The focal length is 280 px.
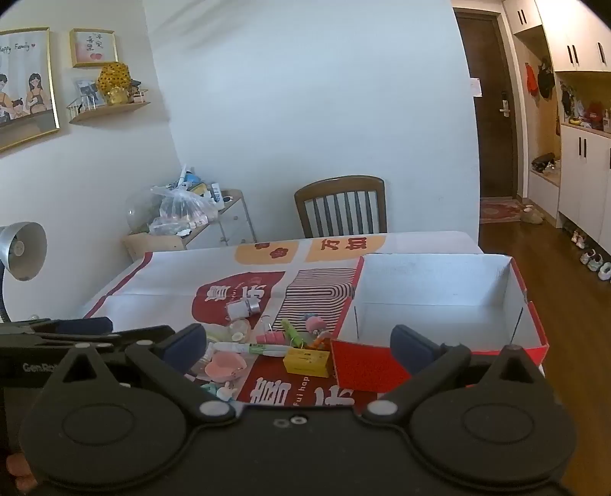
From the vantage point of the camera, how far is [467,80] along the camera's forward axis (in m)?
0.976

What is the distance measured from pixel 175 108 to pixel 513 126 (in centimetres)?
312.0

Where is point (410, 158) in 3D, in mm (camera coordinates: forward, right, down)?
(1257, 542, -499)

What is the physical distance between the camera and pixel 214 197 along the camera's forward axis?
1377 millimetres

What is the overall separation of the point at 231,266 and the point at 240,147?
87.1cm

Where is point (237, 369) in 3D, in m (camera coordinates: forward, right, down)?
(0.443, -0.103, 0.182)

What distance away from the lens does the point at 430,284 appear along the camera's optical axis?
0.476 meters

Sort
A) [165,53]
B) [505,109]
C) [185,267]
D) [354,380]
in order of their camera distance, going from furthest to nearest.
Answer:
[505,109]
[165,53]
[185,267]
[354,380]

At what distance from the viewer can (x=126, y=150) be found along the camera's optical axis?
1.122 m

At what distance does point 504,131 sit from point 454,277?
9.594 ft

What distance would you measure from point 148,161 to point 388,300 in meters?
1.349

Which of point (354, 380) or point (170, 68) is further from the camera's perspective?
point (170, 68)

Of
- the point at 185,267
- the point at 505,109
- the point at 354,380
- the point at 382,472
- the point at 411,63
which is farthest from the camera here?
the point at 505,109

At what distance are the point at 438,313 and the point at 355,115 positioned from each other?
1.084 metres

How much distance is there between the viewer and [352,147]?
1.301m

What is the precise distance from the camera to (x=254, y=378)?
446 mm

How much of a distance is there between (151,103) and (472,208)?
72.73 inches

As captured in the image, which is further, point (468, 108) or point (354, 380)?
point (468, 108)

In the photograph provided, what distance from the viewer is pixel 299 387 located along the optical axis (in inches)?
16.24

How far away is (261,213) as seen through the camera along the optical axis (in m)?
1.592

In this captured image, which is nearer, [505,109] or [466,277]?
[466,277]

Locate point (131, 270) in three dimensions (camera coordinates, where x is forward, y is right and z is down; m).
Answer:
(0.998, -0.673, 0.039)

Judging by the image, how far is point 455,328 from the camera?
0.428m
